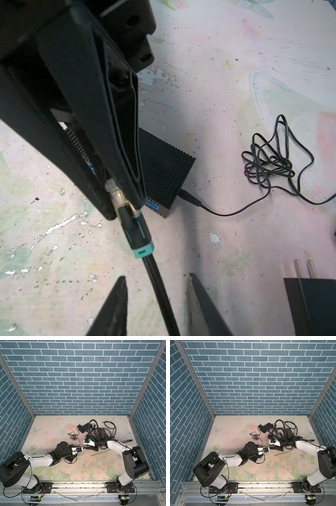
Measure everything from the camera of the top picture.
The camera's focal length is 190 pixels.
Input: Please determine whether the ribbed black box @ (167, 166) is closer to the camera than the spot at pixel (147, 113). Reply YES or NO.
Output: YES.
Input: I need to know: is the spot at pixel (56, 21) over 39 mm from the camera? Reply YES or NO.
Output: YES.
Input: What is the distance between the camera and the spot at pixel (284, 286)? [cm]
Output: 19.7
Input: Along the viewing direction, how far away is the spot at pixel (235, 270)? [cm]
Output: 19.6
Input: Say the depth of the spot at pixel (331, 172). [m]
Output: 0.279
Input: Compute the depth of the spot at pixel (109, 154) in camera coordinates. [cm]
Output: 8.4
